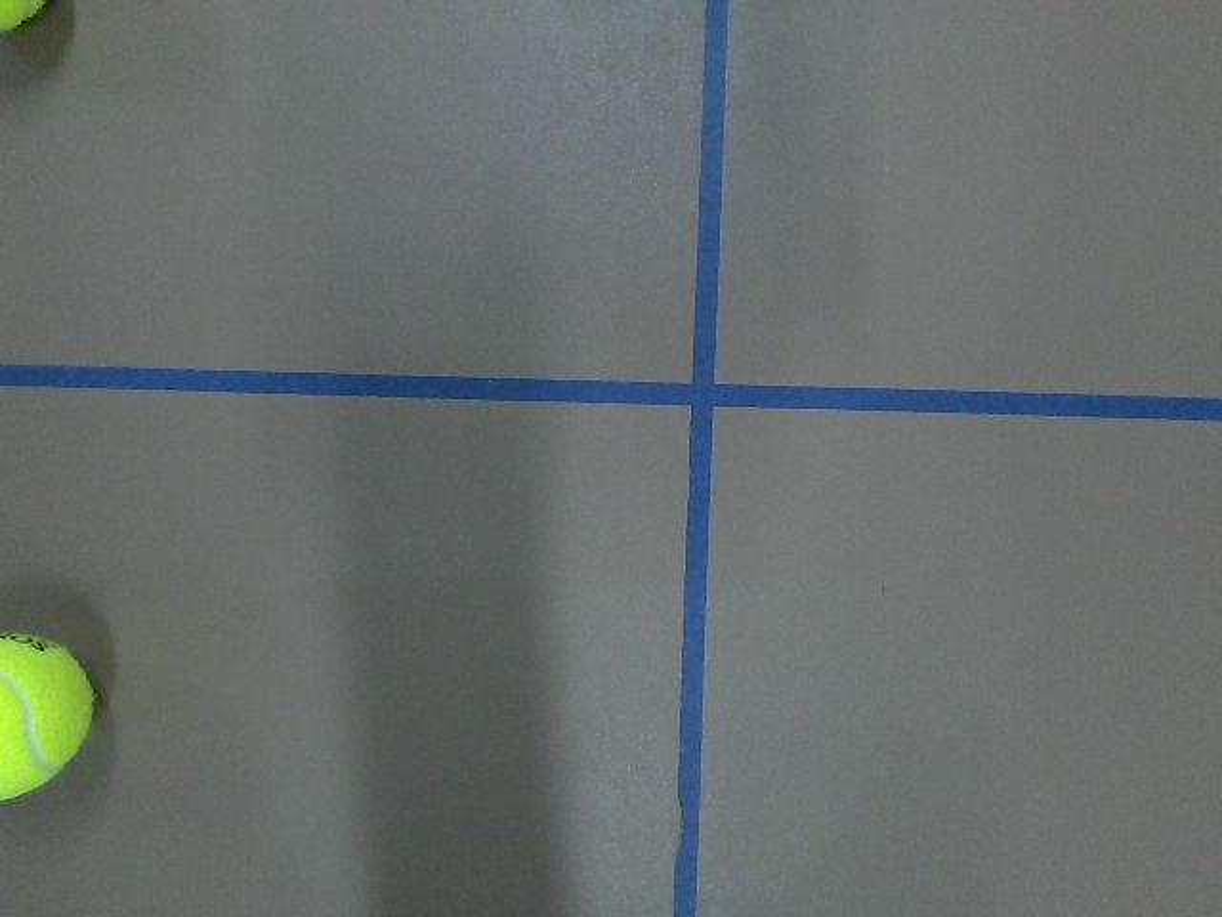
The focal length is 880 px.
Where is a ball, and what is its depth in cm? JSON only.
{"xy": [44, 686], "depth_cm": 35.8}
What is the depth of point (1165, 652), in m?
0.393
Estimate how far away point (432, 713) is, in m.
0.402
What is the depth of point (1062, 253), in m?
0.393
